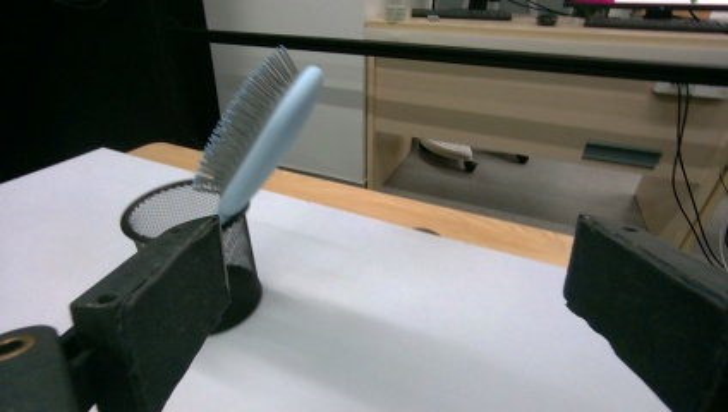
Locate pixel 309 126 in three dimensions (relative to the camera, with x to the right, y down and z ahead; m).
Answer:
(-0.230, -0.347, 1.626)

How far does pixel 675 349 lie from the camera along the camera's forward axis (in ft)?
0.22

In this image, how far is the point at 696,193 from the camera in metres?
1.15

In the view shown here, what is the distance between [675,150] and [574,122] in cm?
29.4

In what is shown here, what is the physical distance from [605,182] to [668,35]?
3.120ft

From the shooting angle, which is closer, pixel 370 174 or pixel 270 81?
pixel 270 81

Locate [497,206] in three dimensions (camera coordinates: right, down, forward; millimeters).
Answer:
(599, 5, 1663)

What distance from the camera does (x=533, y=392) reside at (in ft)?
0.84

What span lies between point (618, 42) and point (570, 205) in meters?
0.82

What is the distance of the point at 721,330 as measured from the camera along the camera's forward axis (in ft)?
0.19

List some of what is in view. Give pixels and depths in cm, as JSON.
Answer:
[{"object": "wooden desk", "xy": [548, 95], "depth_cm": 121.8}, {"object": "cup", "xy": [242, 273], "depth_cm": 29.4}]

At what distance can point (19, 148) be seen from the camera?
3.978 feet

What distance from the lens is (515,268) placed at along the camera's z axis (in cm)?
36.7

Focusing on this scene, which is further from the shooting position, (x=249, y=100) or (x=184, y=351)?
(x=249, y=100)

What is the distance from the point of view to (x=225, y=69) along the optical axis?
1659 millimetres

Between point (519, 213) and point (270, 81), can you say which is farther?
point (519, 213)

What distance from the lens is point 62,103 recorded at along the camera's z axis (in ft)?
4.19

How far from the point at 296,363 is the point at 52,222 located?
0.36m
